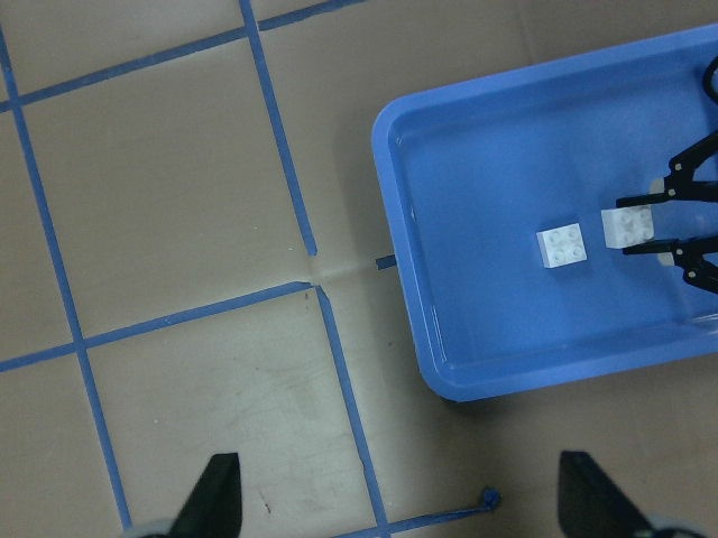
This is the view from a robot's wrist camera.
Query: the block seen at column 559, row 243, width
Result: 3.7 cm
